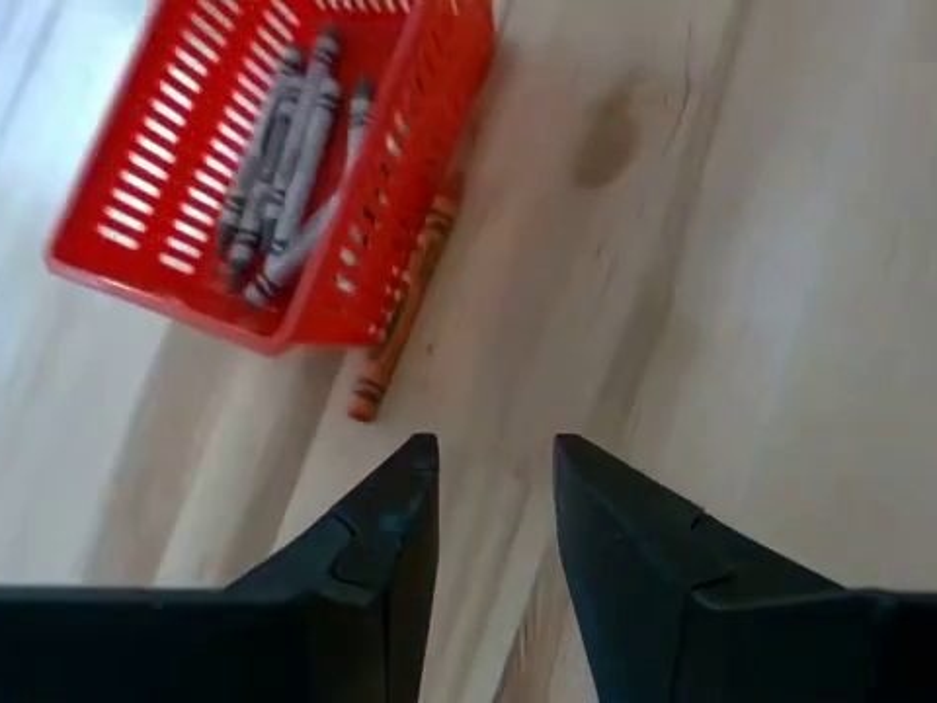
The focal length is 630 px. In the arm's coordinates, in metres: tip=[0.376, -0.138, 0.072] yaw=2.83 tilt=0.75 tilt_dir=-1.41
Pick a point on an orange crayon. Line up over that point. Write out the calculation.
Orange crayon: pixel (444, 211)
Spot straight below the gripper: (591, 501)
Gap right in the picture ~ -0.040 m
Gap up in the picture ~ 0.095 m
Picture right, in the arm's axes = (cos(yaw), sin(yaw)) = (cos(2.83), sin(2.83)) = (-0.952, 0.307)
Picture up, in the arm's axes = (-sin(yaw), cos(yaw)) = (-0.307, -0.952)
Move = gap right * picture right + gap up * picture up = -0.040 * (-0.952, 0.307) + 0.095 * (-0.307, -0.952) = (0.009, -0.103) m
New position = tip + move = (0.376, -0.138) + (0.009, -0.103) = (0.385, -0.241) m
Distance to move = sqrt(0.009**2 + (-0.103)**2) = 0.103 m
Already lined up (within 0.02 m)? 0.103 >= 0.02, so no
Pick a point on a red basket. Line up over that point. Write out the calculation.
Red basket: pixel (135, 237)
Spot straight below the gripper: (591, 501)
Gap right in the picture ~ -0.151 m
Gap up in the picture ~ 0.096 m
Picture right, in the arm's axes = (cos(yaw), sin(yaw)) = (cos(2.83), sin(2.83)) = (-0.952, 0.307)
Picture up, in the arm's axes = (-sin(yaw), cos(yaw)) = (-0.307, -0.952)
Move = gap right * picture right + gap up * picture up = -0.151 * (-0.952, 0.307) + 0.096 * (-0.307, -0.952) = (0.114, -0.138) m
New position = tip + move = (0.376, -0.138) + (0.114, -0.138) = (0.490, -0.276) m
Distance to move = sqrt(0.114**2 + (-0.138)**2) = 0.179 m
Already lined up (within 0.02 m)? 0.179 >= 0.02, so no
